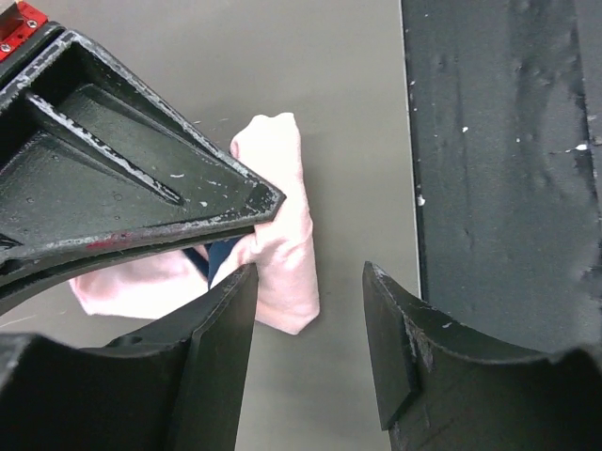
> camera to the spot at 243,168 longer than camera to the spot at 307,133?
no
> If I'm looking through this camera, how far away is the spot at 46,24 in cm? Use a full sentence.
The estimated depth of the spot at 46,24 from the camera is 9.9 centimeters.
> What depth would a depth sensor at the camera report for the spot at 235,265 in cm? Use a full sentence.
The spot at 235,265 appears at a camera distance of 14.2 centimeters.
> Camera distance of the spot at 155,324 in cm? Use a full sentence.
From the viewpoint of this photo, the spot at 155,324 is 8.7 centimeters away.
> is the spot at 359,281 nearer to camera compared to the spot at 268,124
no
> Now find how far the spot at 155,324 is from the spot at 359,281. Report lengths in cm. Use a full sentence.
A straight line from the spot at 359,281 to the spot at 155,324 would be 9.8 centimeters long.
